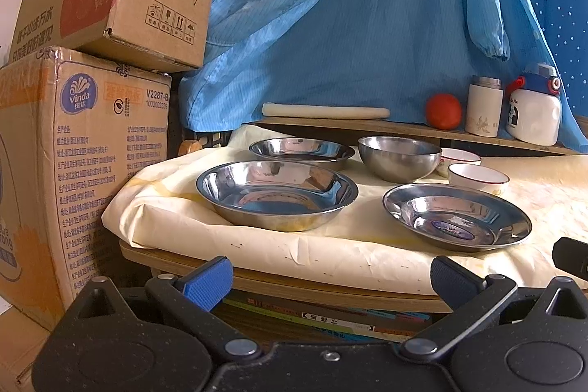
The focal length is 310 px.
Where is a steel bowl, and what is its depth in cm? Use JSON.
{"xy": [272, 195], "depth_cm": 33.3}
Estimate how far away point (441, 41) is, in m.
0.502
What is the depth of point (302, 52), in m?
0.541
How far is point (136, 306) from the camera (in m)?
0.079
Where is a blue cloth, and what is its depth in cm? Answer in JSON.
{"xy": [338, 3], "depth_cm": 52.1}
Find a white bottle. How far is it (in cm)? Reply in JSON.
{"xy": [486, 95], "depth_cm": 48.4}
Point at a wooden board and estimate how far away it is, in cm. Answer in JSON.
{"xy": [368, 125], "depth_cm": 53.2}
